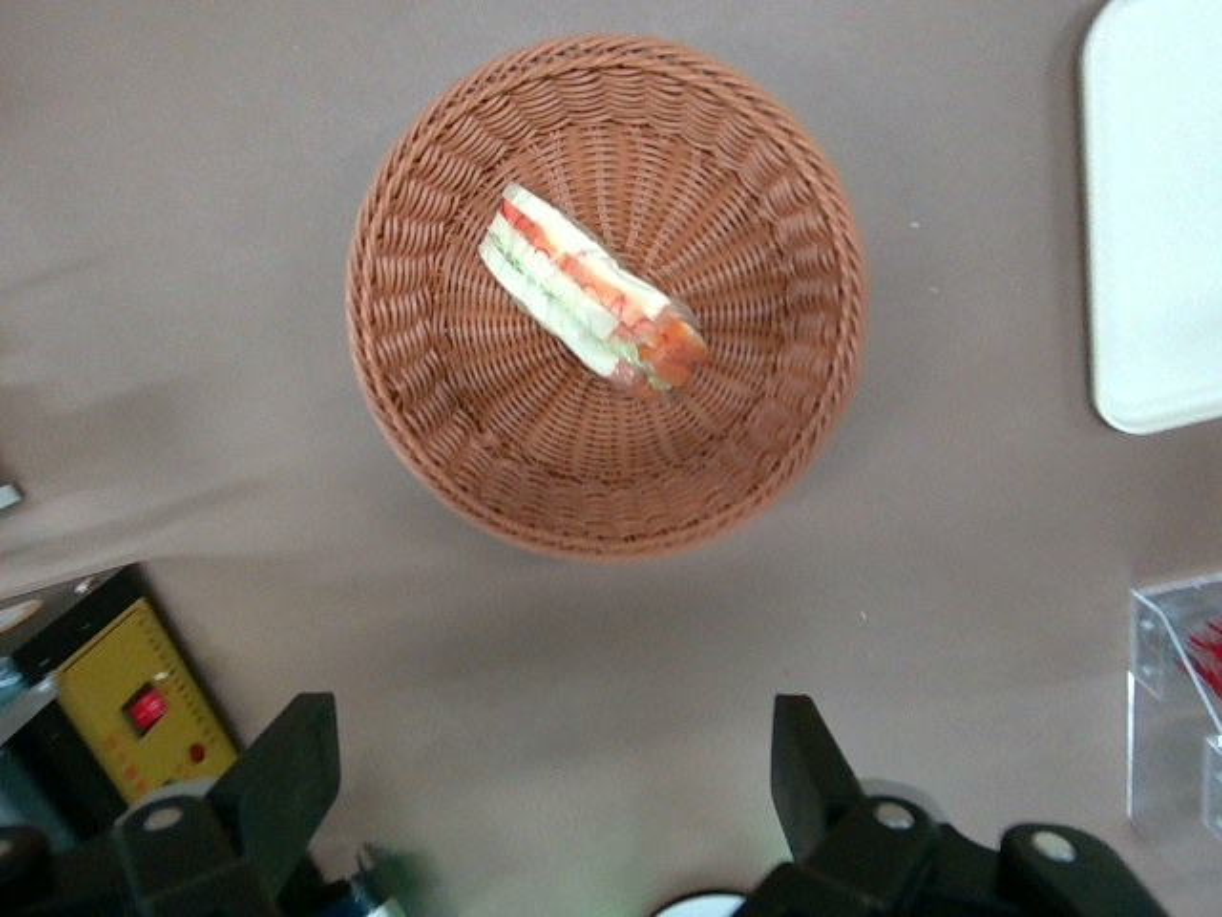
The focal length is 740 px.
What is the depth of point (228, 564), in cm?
52.9
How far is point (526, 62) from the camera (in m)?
0.373
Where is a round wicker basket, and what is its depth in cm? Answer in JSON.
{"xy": [697, 180], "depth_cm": 43.2}
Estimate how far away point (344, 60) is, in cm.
42.1
